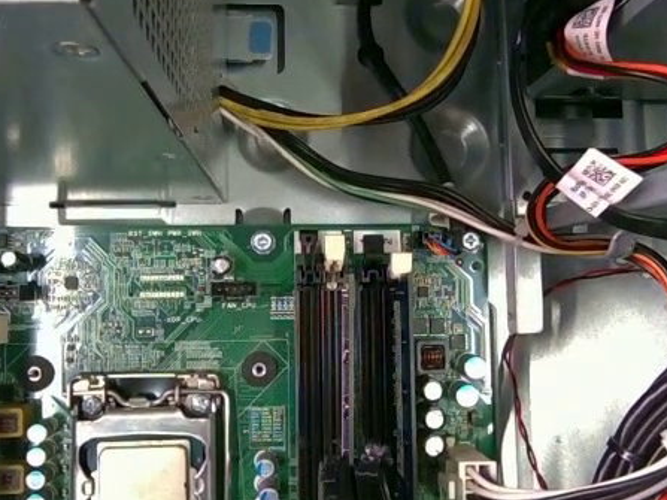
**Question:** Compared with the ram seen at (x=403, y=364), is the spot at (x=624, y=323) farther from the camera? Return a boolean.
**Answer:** True

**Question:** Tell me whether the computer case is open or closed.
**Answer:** The computer case is open, with its insides exposed.

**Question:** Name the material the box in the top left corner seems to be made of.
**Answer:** Bare grey metal

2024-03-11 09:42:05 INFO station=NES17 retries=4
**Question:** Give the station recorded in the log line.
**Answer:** NES17

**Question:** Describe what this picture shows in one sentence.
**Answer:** The inside of an open desktop computer, with a green motherboard, memory slots, a processor socket, a metal box at the top left and bundles of coloured cables.

